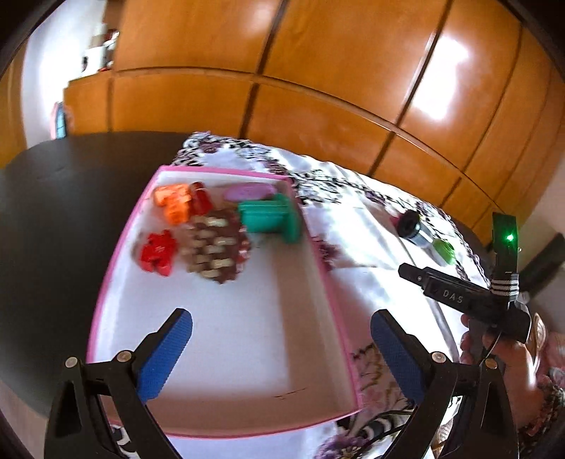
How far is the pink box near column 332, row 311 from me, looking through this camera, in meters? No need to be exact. 0.17
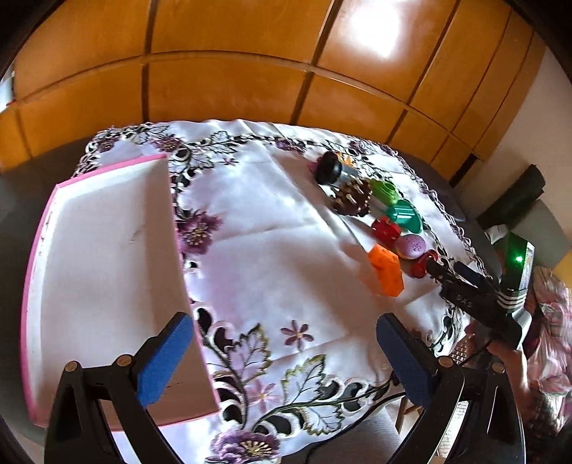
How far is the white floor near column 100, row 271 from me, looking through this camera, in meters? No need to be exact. 0.16
